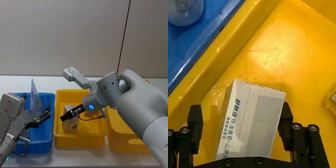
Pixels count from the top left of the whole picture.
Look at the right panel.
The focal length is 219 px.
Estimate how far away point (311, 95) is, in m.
0.226
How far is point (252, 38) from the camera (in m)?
0.234
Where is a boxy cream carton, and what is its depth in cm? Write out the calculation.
Pixel: (255, 123)
Opposite edges: (224, 119), (275, 131)
Span in pixels = sqrt((275 - 224)^2 + (131 - 119)^2) = 52 px
Actual span ≈ 3.1 cm
Depth = focal length * actual span / span in pixels = 219 * 3.1 / 52 = 13.1 cm
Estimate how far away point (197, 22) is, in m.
0.238
